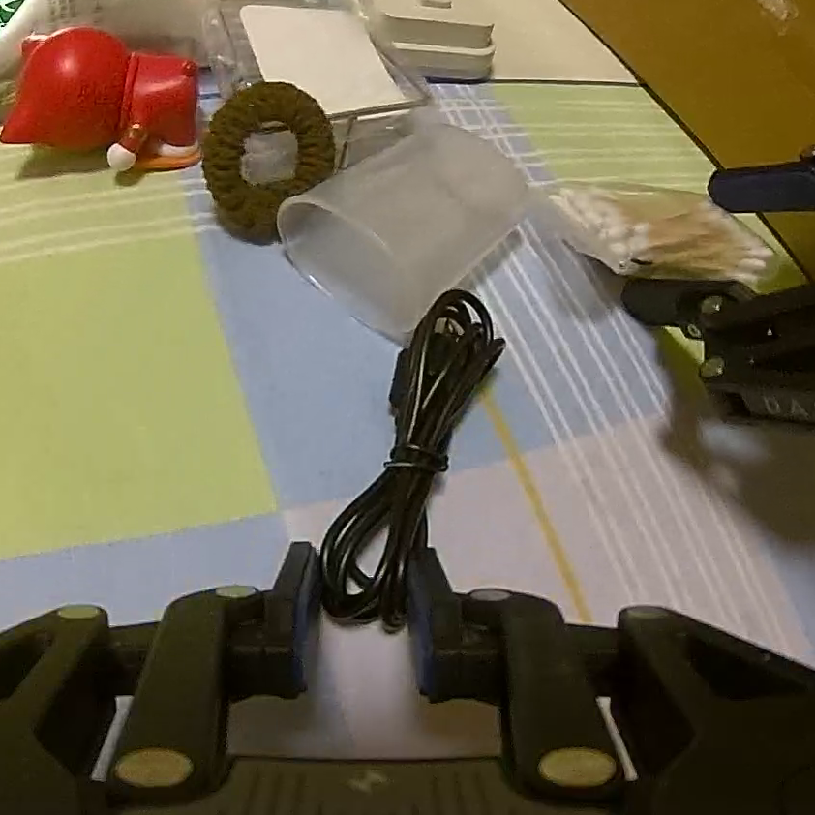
Query: In millimetres, what is the displacement from the camera's optical center to the plastic cup? Use the axes x right, y up, z backward.
Result: (9, 45, -206)
